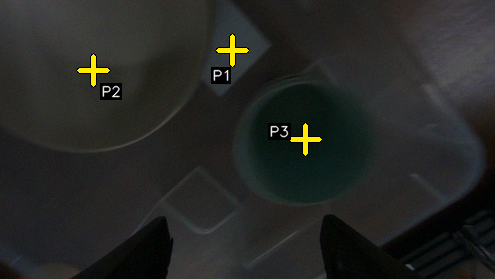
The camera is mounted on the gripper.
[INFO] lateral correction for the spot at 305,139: right by 5.4 centimetres
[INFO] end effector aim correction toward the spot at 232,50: left by 1.5 centimetres and up by 4.3 centimetres
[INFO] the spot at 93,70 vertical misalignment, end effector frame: up by 2.9 centimetres
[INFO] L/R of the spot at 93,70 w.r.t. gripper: left
